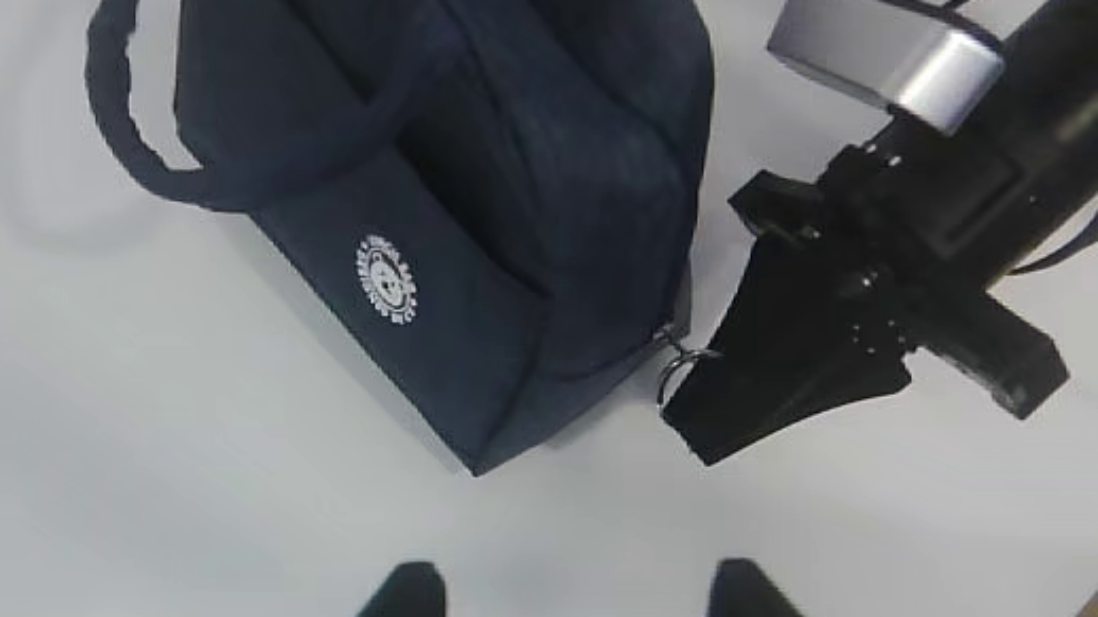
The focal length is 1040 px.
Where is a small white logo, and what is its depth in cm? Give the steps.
Location: (382, 272)
Endpoints: (364, 241), (412, 321)
Span in the image = √((412 - 364)² + (321 - 241)²) = 93 px
Real span ≈ 3.2 cm
Distance from the camera = focal length · real span / span in the image = 1040 · 3.2 / 93 = 35.8 cm
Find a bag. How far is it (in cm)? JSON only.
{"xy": [444, 85], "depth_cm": 27.4}
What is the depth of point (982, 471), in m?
0.43
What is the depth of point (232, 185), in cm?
30.9
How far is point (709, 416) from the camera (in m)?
0.34
